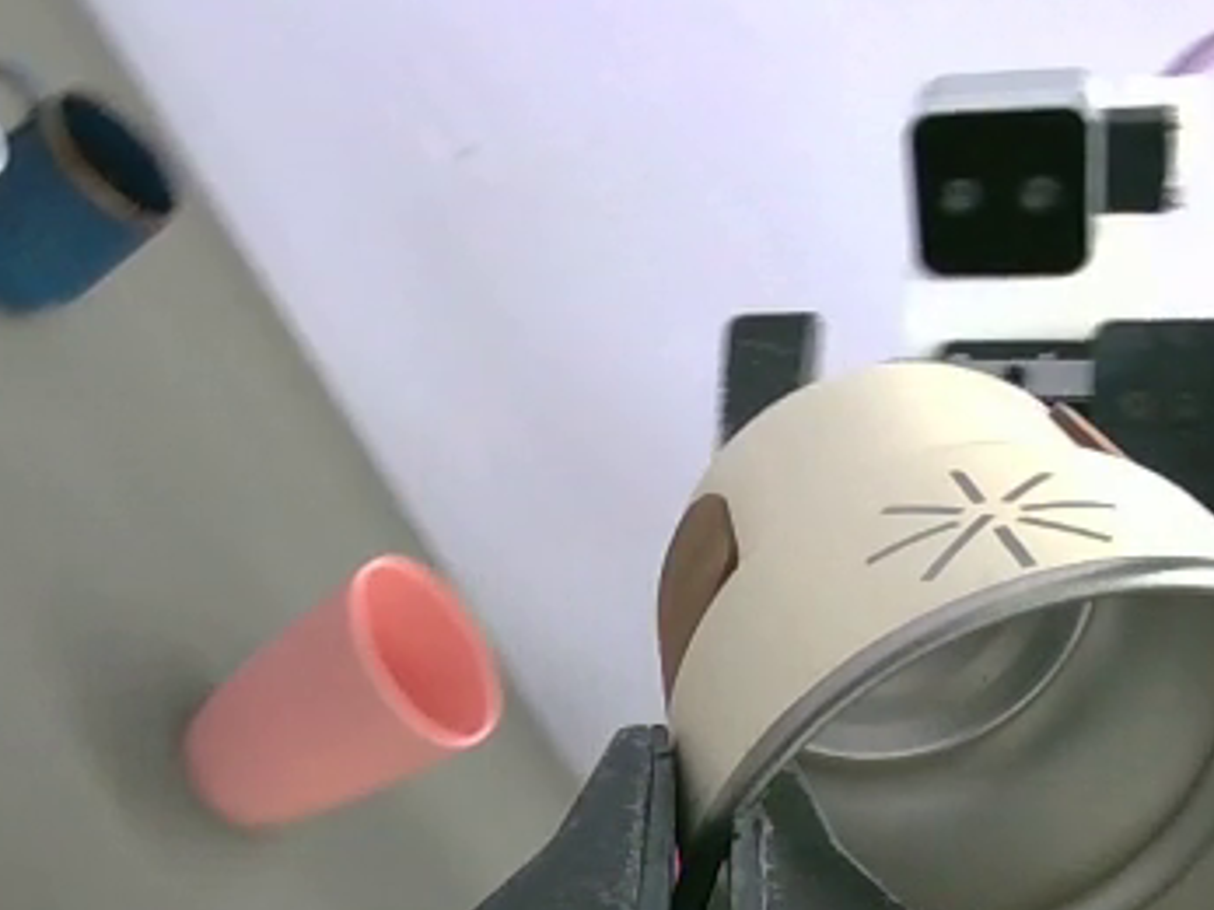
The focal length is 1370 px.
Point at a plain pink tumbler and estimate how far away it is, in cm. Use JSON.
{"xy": [376, 687], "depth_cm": 48.1}
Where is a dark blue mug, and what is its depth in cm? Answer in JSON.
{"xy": [82, 197], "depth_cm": 52.7}
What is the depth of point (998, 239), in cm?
32.8
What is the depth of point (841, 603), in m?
0.125
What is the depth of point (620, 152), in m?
0.759
